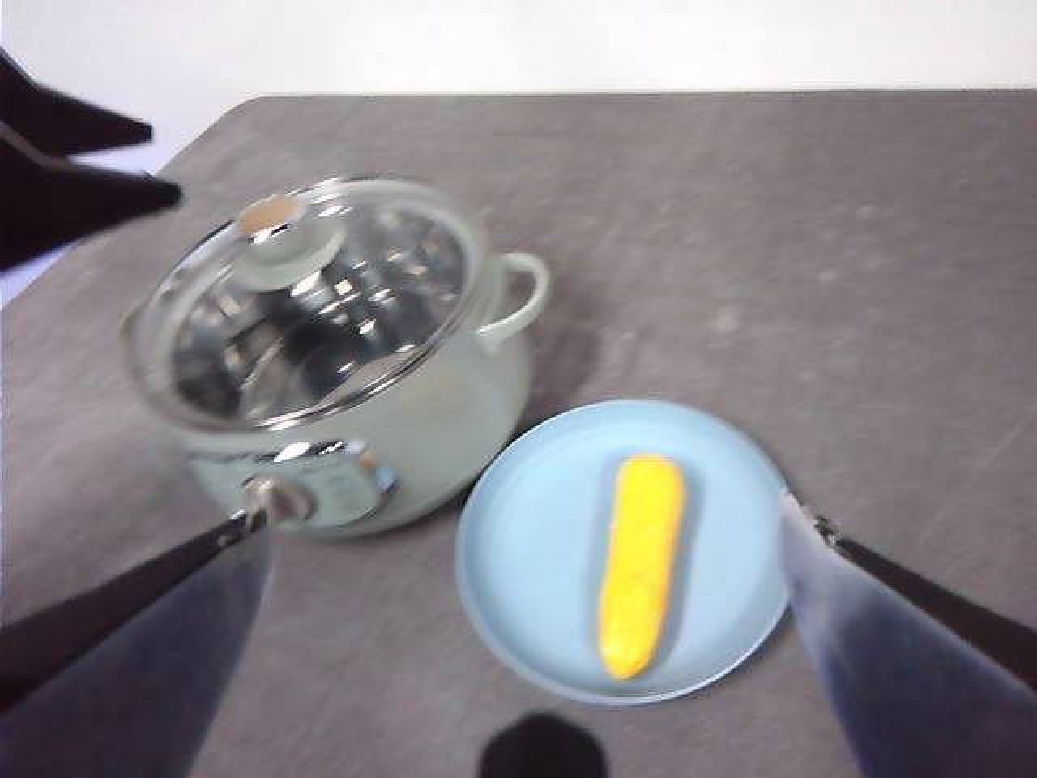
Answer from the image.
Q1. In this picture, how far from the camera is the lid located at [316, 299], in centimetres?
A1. 56.2 cm

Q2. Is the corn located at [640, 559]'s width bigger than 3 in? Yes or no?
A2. no

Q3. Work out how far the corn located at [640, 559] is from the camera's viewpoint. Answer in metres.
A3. 0.403 m

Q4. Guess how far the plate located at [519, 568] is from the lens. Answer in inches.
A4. 17.8 in

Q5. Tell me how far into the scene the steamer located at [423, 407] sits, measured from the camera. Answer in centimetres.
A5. 42.1 cm

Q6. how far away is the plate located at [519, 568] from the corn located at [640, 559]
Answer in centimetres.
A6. 8.6 cm

